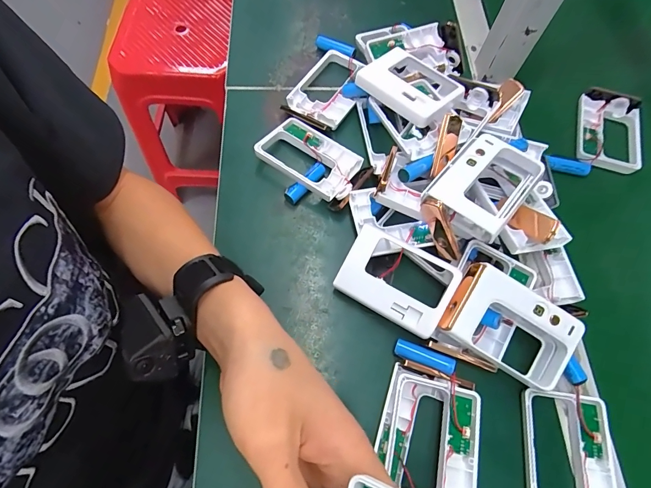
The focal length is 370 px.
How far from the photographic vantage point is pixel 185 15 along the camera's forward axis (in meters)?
0.873

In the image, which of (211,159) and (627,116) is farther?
(211,159)

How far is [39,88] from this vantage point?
0.792ft

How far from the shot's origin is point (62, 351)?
238 millimetres

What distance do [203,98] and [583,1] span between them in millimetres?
886

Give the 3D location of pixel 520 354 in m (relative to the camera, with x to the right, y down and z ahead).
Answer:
(0.174, 0.099, 0.332)

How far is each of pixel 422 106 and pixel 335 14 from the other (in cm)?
23.0

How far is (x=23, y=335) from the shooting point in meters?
0.210

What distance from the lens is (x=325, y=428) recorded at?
0.616 ft

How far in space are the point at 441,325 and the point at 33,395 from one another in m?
0.280

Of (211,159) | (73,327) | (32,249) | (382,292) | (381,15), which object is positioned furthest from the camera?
(211,159)

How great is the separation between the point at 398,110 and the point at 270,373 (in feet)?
0.915

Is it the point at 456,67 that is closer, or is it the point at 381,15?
the point at 456,67

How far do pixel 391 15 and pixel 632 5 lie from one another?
0.667m

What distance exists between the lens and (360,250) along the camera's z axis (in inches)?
13.05

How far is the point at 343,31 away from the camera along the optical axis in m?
0.488

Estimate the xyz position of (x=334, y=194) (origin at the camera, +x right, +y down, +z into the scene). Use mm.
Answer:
(9, -48, 368)

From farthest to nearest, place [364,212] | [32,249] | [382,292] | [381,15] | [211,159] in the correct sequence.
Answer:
1. [211,159]
2. [381,15]
3. [364,212]
4. [382,292]
5. [32,249]

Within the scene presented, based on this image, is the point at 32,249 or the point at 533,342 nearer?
the point at 32,249

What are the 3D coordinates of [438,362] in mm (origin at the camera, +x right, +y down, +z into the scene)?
(93, 98, 307)

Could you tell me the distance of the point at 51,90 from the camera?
255 millimetres

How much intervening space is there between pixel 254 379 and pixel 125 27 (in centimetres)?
96.9

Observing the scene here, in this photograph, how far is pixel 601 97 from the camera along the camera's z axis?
443mm
